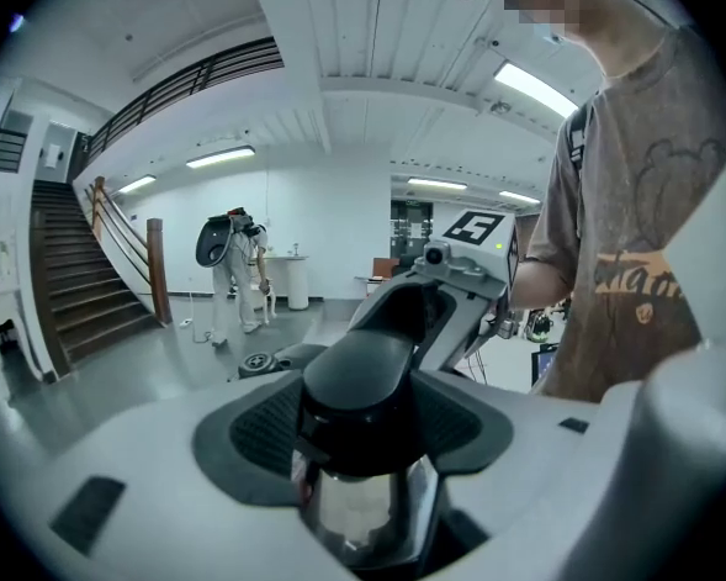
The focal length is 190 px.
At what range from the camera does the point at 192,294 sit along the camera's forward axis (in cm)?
268.6

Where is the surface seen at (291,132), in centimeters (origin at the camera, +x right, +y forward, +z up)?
(-101.1, 205.4, 228.0)

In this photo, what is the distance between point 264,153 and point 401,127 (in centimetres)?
215.8

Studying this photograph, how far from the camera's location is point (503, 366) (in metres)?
1.664

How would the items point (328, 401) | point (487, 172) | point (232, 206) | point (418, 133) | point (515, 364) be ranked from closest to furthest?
point (328, 401), point (515, 364), point (418, 133), point (232, 206), point (487, 172)

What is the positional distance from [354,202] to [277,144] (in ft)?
5.320

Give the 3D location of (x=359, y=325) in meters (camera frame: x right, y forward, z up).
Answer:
(-0.003, 0.171, -0.032)

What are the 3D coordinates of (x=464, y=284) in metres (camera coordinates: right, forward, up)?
(0.094, 0.161, 0.005)

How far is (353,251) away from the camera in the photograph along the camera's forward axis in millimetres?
2773

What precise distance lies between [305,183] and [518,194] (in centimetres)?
461.7

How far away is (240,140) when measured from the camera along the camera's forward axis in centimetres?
195.1

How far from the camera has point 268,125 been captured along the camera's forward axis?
5.861 feet

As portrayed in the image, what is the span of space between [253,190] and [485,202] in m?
5.414

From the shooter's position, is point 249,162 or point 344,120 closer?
point 344,120

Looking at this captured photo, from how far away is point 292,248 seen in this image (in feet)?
8.427

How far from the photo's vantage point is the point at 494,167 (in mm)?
2739

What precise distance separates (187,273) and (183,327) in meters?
1.731

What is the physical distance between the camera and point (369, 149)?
8.127 ft

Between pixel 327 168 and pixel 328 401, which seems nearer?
pixel 328 401

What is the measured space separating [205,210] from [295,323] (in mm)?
2634

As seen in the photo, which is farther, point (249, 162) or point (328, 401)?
point (249, 162)

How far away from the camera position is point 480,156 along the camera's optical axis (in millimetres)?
2489

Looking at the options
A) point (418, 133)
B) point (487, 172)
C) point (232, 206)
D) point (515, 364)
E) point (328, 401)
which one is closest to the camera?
point (328, 401)
